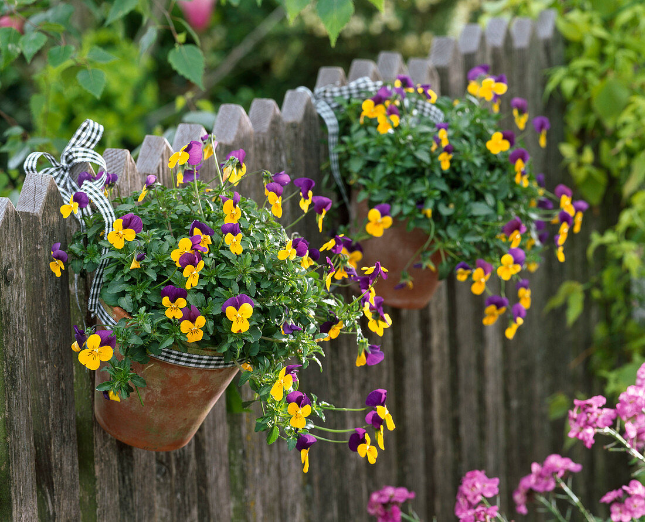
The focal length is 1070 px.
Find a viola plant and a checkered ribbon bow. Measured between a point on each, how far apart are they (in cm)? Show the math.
Viola plant: at (228, 292), depth ≈ 90.0 cm
Checkered ribbon bow: at (107, 210), depth ≈ 94.2 cm
Gap across the image ≈ 13.2 cm
Depth gap = 94.2 − 90.0 = 4.2 cm
Straight-line distance = √(gap across the image² + depth gap²) = √(13.2² + 4.2²) = 13.9 cm
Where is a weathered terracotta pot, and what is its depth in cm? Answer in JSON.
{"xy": [161, 403], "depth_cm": 95.0}
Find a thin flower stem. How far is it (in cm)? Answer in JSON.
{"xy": [333, 430], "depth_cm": 102.7}
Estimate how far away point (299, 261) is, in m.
0.951
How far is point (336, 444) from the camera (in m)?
1.262
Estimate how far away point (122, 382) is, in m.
0.891
